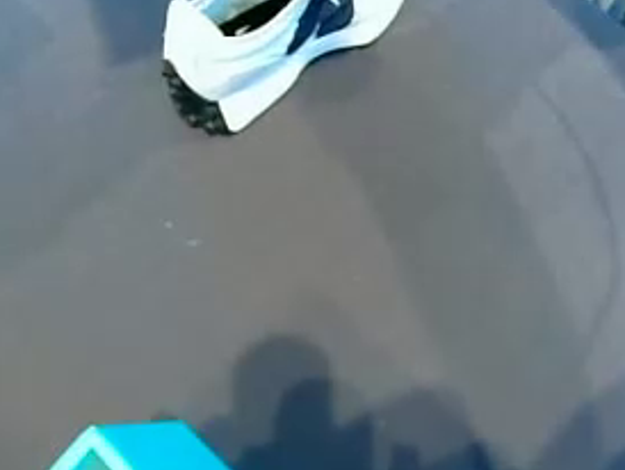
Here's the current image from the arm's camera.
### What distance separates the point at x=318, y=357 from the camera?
343 mm

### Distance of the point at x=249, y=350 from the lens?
345 mm

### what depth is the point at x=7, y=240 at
378 mm

